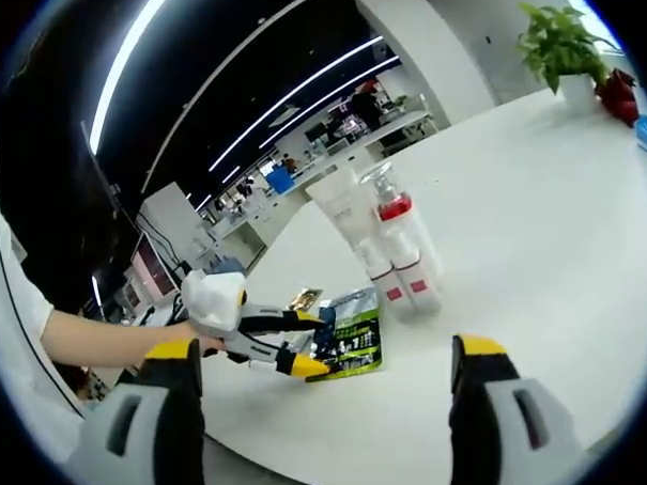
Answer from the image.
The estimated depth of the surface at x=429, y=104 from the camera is 2238mm.
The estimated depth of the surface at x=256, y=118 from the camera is 4109mm.
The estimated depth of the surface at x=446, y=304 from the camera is 228mm.
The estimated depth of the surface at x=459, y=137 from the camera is 672mm.
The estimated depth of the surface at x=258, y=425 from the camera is 221mm.
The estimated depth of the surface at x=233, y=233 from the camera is 3877mm.
